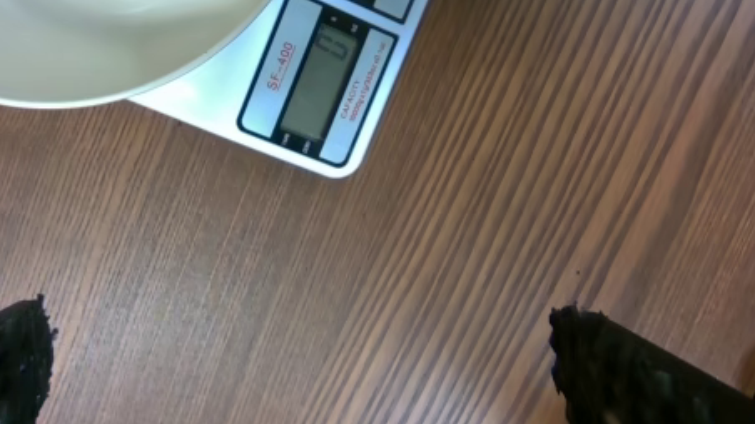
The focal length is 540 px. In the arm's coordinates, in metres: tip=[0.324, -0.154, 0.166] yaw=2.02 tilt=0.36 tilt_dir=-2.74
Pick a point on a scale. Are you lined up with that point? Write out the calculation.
Scale: pixel (289, 92)
Spot straight below the gripper: (307, 176)
Error right in the image ~ -0.009 m
Error up in the image ~ 0.042 m
Image right, in the arm's axes = (cos(yaw), sin(yaw)) = (cos(2.02), sin(2.02)) = (-0.434, 0.901)
Image up, in the arm's axes = (-sin(yaw), cos(yaw)) = (-0.901, -0.434)
Move = error right * image right + error up * image up = -0.009 * (-0.434, 0.901) + 0.042 * (-0.901, -0.434) = (-0.034, -0.026) m
Target = tip + move = (0.324, -0.154) + (-0.034, -0.026) = (0.290, -0.180) m
Length of the move = sqrt((-0.034)**2 + (-0.026)**2) = 0.043 m
Lined up (within 0.02 m)? 0.043 >= 0.02, so no
